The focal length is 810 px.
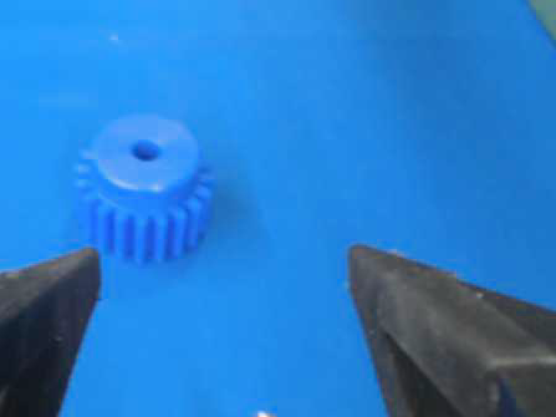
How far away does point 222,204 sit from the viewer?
0.41 m

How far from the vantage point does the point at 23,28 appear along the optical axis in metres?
0.48

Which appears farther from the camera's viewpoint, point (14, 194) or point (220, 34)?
point (220, 34)

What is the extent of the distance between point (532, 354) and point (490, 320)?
1.1 cm

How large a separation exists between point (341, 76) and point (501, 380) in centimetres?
42.1

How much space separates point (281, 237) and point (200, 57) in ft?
0.47

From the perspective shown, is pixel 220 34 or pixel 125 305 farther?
pixel 220 34

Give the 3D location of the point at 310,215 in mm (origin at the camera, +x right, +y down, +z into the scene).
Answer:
(16, 4, 413)

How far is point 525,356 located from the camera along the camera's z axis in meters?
0.09

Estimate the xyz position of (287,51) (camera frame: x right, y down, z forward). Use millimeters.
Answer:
(6, -97, 505)

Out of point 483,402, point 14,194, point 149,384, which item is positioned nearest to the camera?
point 483,402

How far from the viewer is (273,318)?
0.36m

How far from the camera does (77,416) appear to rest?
1.037 ft

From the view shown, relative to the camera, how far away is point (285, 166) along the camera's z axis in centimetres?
43.4

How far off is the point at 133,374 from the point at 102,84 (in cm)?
19.1

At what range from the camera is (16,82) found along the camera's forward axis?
447 millimetres

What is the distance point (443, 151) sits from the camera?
1.519 ft

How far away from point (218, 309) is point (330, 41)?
225 millimetres

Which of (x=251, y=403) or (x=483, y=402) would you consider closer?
(x=483, y=402)

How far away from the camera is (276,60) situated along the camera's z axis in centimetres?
49.7

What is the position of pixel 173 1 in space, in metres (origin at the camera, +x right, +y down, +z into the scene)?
(-0.067, -0.133, 0.523)

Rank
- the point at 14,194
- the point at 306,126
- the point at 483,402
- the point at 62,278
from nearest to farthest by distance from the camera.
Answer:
the point at 483,402 < the point at 62,278 < the point at 14,194 < the point at 306,126

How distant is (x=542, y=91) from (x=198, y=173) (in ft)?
0.84
